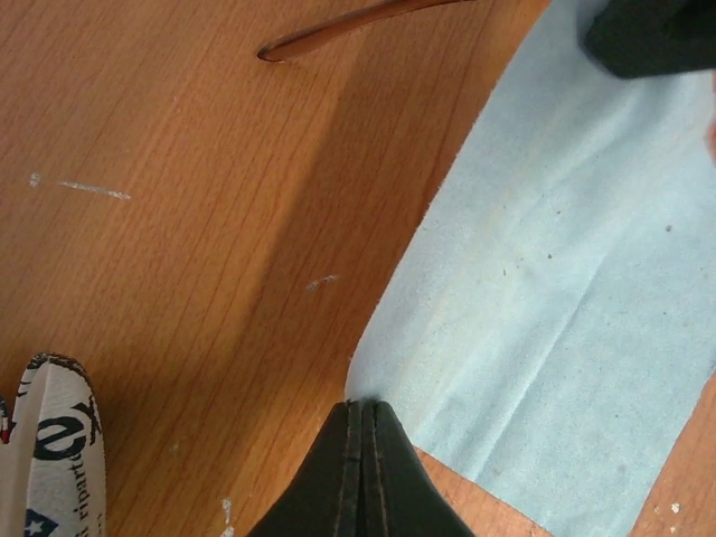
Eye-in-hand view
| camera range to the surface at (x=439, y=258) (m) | 0.121 |
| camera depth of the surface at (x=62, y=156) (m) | 0.143 |
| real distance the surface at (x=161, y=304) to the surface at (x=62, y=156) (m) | 0.060 |
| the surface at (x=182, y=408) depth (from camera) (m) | 0.137 |
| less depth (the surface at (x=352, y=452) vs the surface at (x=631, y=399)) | surface at (x=352, y=452) |
